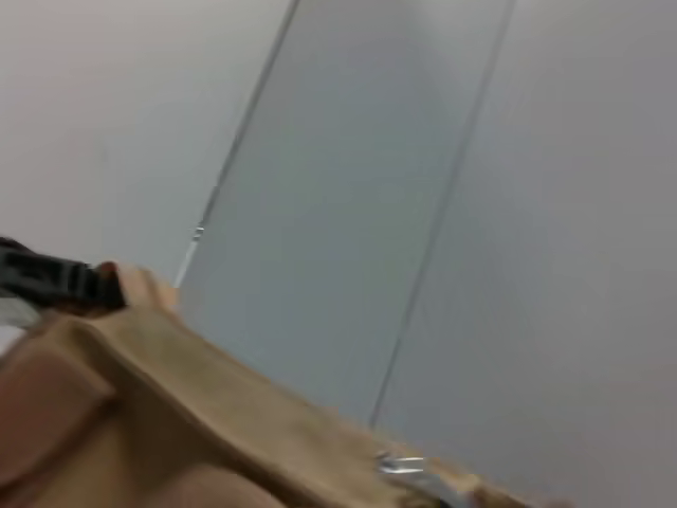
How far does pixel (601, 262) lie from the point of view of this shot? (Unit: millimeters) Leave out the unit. 576
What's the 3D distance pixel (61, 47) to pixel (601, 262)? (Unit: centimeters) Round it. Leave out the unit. 63
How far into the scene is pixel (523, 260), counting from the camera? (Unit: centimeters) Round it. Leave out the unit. 61
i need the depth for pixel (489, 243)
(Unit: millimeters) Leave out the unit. 637
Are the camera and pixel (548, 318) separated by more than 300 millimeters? Yes.
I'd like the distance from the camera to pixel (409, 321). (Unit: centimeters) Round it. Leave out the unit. 65
